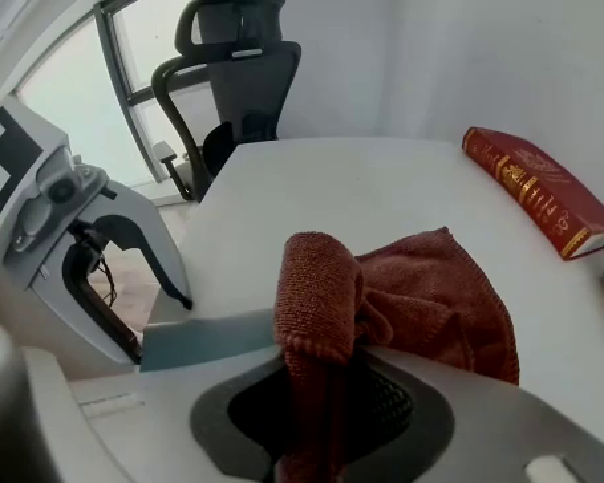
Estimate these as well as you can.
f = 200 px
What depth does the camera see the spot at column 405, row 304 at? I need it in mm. about 111 mm
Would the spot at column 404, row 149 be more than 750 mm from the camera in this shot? no
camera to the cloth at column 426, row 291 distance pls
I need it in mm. about 116 mm
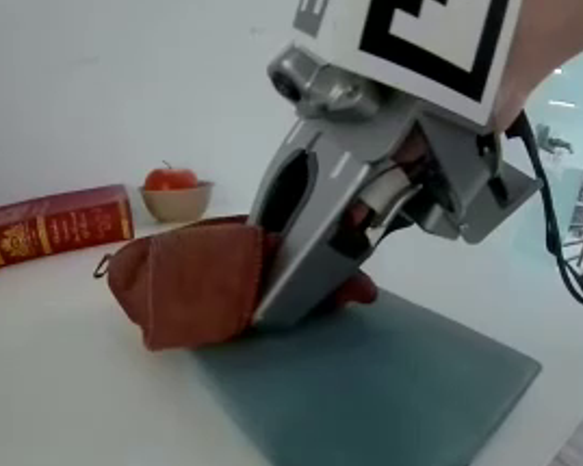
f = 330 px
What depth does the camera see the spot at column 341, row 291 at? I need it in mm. about 172 mm
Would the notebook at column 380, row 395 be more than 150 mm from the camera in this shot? no
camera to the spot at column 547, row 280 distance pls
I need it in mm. about 340 mm
